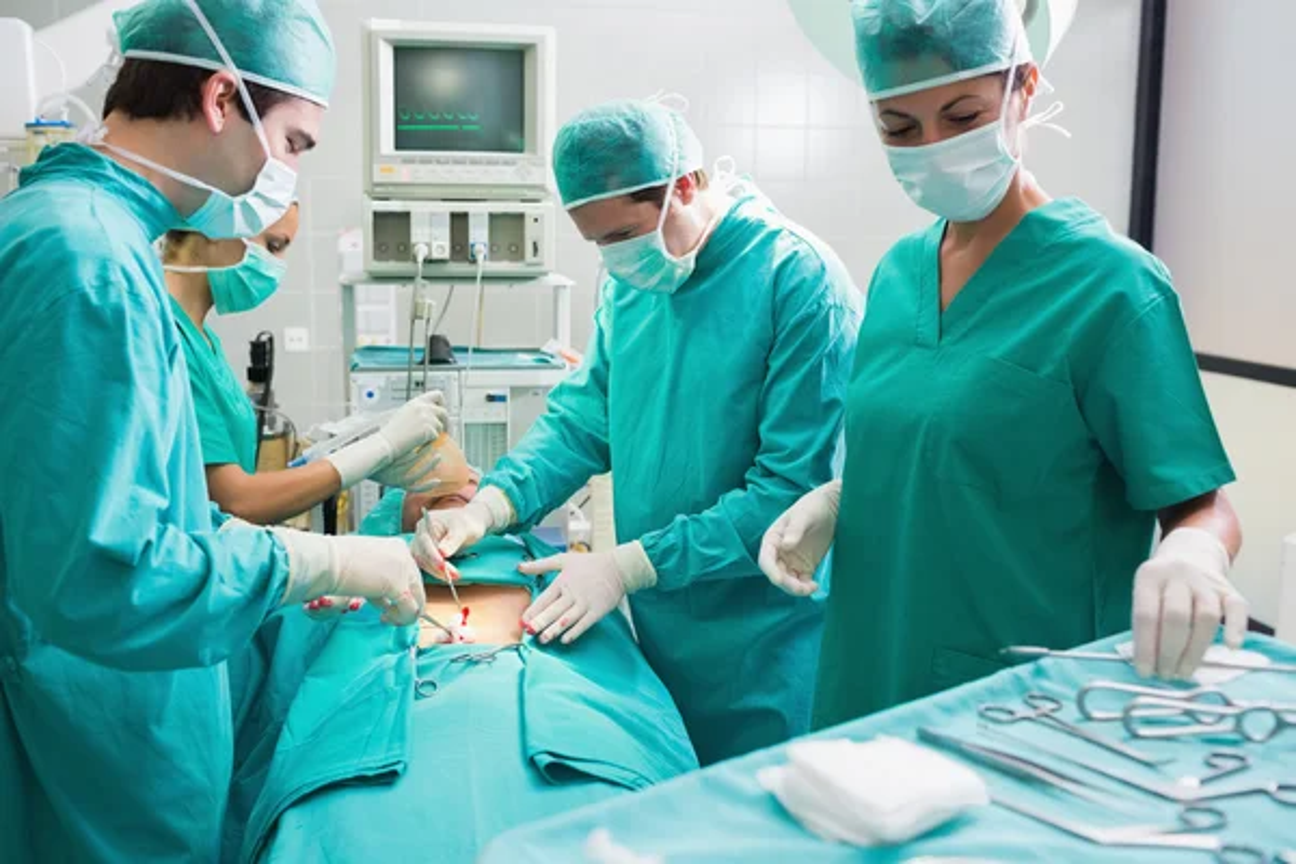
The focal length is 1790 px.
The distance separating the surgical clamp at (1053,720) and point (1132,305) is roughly 0.49 m.
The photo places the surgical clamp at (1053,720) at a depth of 1.39 m.
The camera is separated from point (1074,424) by 1.72 m.
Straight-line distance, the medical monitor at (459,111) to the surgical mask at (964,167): 1.43 m.
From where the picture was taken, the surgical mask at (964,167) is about 1.80 m away.
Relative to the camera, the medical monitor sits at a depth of 3.05 m.
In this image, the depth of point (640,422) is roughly 2.33 m.
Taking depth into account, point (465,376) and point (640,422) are 0.64 m apart.
